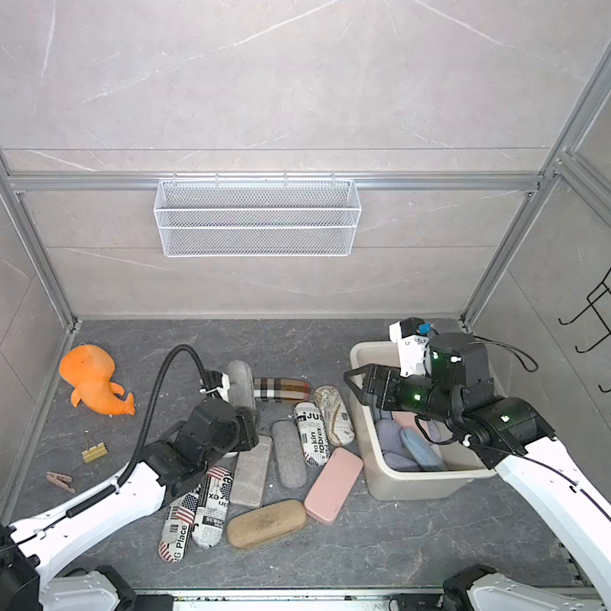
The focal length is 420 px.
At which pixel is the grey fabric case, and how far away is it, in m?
(291, 465), 0.904 m
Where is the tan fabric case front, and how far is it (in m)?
(243, 528), 0.825 m
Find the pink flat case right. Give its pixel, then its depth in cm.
(337, 477), 90.2 cm
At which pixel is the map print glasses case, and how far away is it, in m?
(339, 425), 0.970 m
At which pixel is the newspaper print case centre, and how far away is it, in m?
(317, 448), 0.933 m
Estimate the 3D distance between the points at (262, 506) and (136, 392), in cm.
43.2
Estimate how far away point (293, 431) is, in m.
0.962
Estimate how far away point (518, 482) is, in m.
0.483
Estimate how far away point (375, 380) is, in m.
0.645
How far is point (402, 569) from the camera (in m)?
0.807
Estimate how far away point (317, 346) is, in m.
1.170
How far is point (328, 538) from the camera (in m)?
0.845
